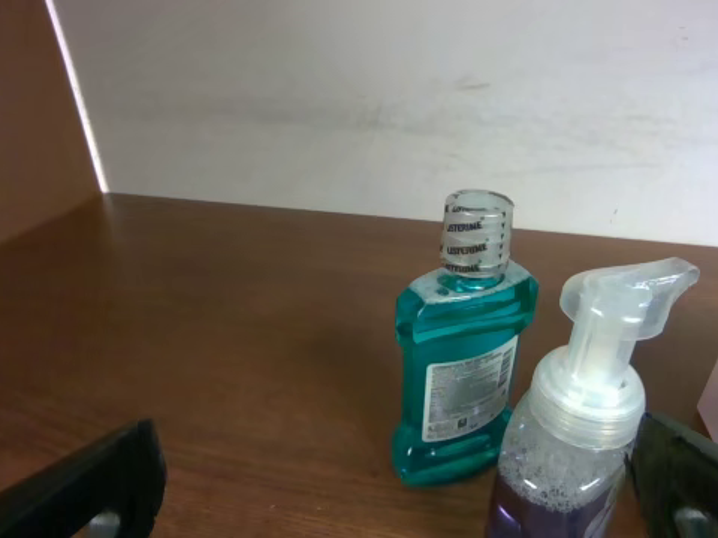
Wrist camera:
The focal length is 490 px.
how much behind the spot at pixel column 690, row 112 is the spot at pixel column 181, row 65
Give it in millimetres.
Around 131 millimetres

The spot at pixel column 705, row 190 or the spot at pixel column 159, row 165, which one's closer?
The spot at pixel column 705, row 190

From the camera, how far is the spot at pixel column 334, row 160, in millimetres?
Around 630 millimetres

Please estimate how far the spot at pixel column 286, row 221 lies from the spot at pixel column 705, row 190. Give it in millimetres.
Around 508 millimetres

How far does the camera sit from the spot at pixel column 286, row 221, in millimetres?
Around 641 millimetres

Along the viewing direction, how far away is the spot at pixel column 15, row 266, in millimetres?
Around 550 millimetres

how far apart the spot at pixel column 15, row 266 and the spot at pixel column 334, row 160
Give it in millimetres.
Around 371 millimetres

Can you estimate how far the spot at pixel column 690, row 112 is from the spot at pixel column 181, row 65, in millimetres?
Around 601 millimetres

